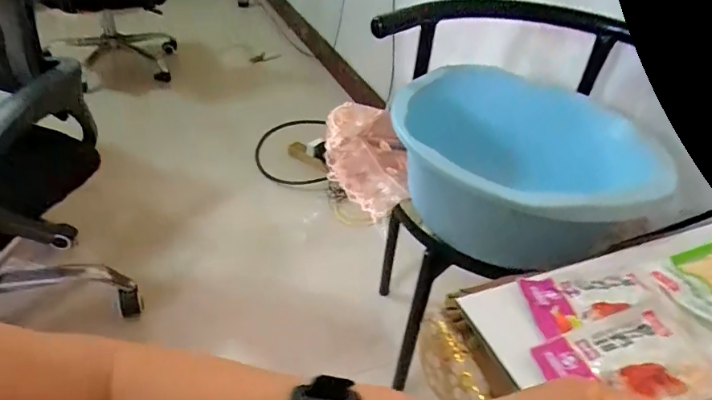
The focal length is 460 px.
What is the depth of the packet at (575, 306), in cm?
41.7
